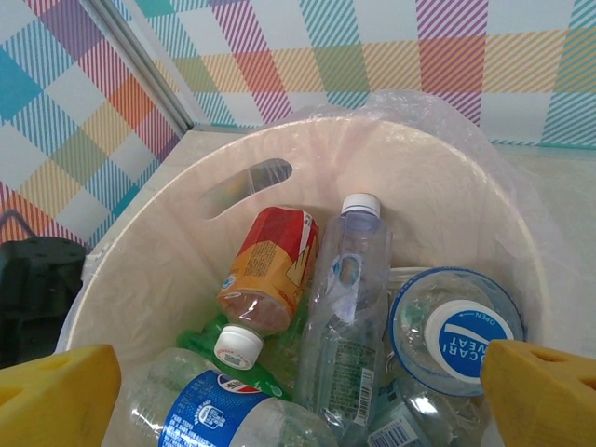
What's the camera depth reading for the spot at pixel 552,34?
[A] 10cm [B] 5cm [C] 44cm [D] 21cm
[C]
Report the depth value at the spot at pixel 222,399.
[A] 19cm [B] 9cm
[A]
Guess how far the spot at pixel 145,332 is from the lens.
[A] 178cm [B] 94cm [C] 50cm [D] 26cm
[D]
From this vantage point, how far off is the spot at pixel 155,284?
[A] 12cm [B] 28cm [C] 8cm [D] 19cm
[B]
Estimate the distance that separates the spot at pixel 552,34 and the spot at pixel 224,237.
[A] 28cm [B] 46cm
[B]
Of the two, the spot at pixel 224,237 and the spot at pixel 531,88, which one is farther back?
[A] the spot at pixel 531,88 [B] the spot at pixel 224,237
[A]
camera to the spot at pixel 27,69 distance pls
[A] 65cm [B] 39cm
[A]
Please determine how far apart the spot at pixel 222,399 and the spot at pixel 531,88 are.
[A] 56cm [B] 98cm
[A]
